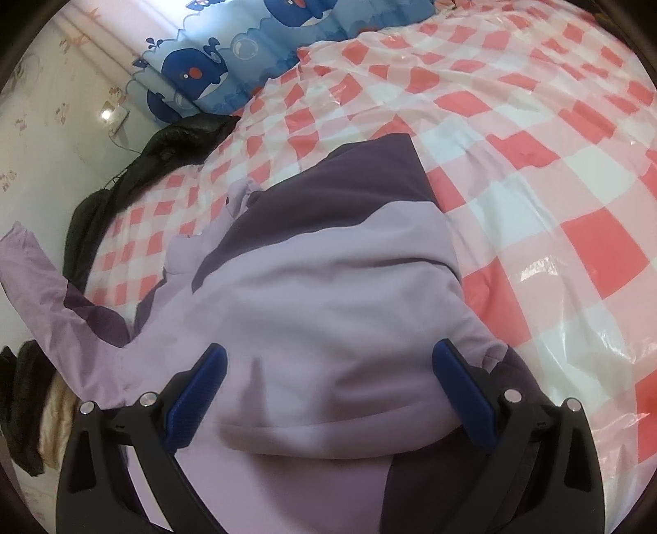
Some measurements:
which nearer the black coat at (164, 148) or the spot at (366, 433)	The spot at (366, 433)
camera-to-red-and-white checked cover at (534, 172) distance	13.0 cm
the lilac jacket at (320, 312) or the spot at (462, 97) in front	The lilac jacket at (320, 312)
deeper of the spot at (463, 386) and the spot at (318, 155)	The spot at (318, 155)
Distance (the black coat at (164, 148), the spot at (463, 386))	89.4 cm
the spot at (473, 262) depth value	13.8 cm
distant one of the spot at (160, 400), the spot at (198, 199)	The spot at (198, 199)
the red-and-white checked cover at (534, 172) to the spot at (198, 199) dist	60.4 cm
